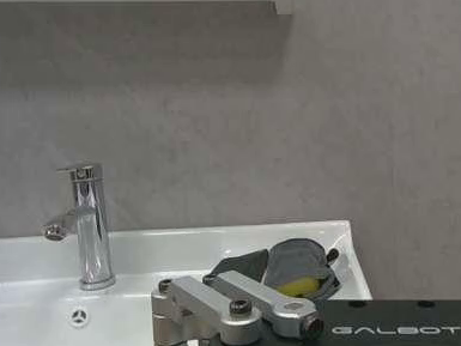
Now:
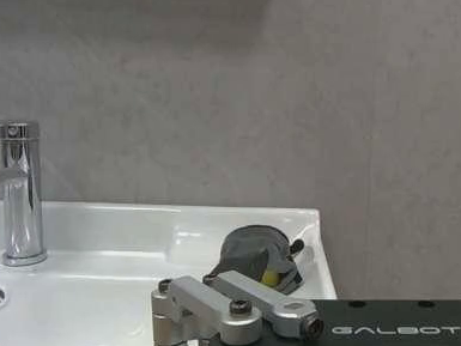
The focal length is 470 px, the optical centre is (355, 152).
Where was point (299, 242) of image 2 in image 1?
[334, 251]
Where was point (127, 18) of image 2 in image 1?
[166, 65]
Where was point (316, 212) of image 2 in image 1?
[347, 223]
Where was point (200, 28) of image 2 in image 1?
[230, 67]
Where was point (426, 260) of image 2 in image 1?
[452, 259]
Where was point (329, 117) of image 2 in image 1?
[351, 136]
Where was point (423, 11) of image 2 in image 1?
[428, 31]
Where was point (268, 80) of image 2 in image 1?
[294, 108]
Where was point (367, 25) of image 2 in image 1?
[378, 49]
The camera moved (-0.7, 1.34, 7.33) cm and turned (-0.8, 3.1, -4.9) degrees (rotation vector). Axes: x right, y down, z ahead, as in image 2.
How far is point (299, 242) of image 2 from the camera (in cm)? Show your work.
Match in image 1: (334, 251)
Lens distortion: small
With the camera's turn undone = (334, 251) rotated by (0.8, -3.1, 4.9) degrees = (300, 241)
Parallax in x = 300 - 299 = 1 px, too small to triangulate
Depth by eye ≈ 67.9 cm
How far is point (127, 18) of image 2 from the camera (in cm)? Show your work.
Match in image 1: (166, 65)
Lens distortion: small
With the camera's turn undone = (166, 65) rotated by (0.8, -3.1, 4.9) degrees = (144, 39)
Parallax in y = 39 - 18 = 21 px
Pixels from centre = 39 - 152 = -113 px
Depth = (focal length · move down - pixels from centre · move ahead) / parallax = (470 · 1.34 - (-113) · 7.33) / 21 = (629.8 - (-828.29)) / 21 = 1458.09 / 21 = 69.4 cm
